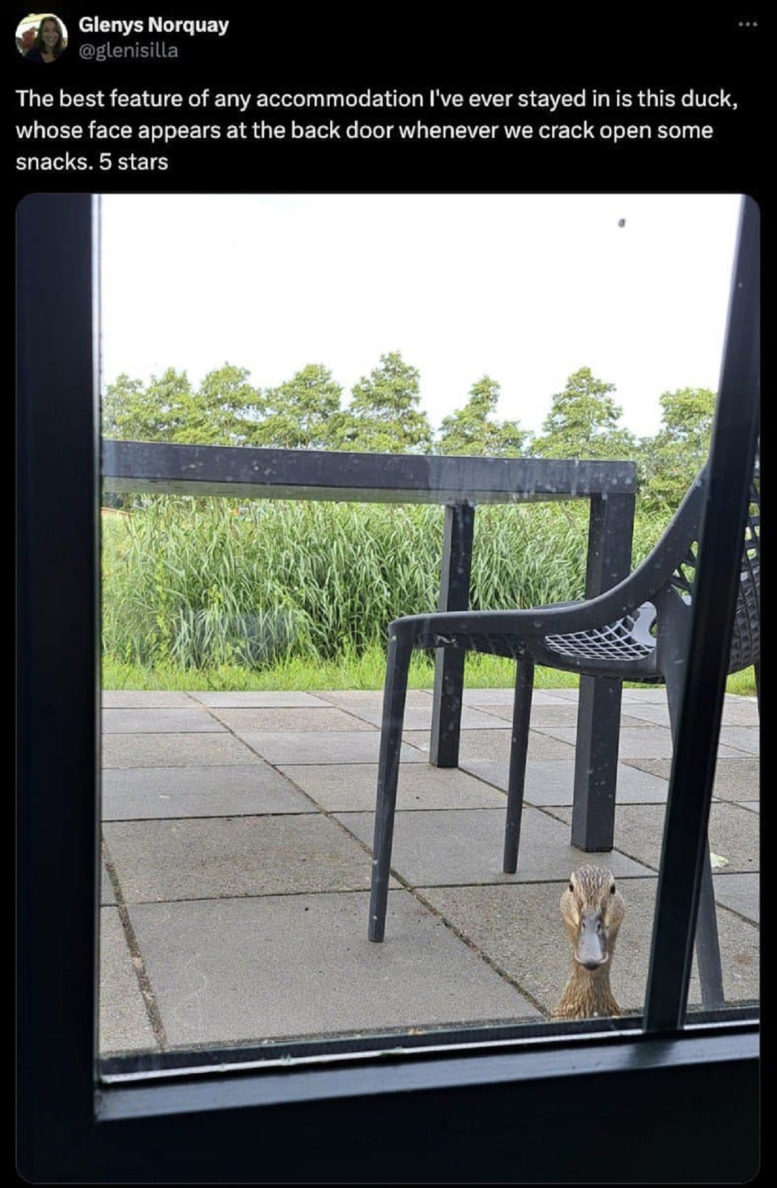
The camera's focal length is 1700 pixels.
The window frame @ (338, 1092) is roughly 0.7 m across.
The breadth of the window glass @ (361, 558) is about 0.6 m.
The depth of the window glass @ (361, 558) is 1.3 m.
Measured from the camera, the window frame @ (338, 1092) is 1.2 m away.
